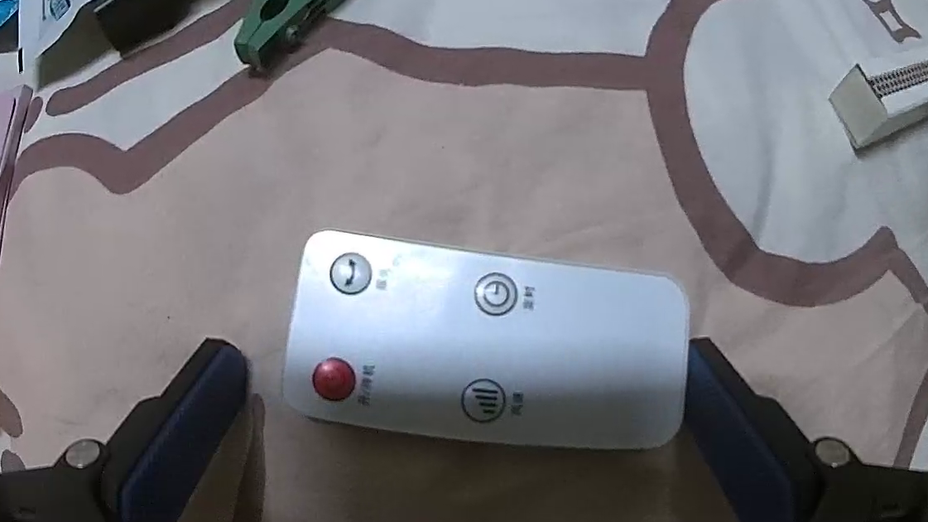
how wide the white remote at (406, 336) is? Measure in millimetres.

38

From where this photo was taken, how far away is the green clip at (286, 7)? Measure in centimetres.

12

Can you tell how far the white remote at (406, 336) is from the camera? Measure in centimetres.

10

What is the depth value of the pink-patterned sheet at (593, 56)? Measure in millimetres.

128

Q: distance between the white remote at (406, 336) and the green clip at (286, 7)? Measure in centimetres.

9

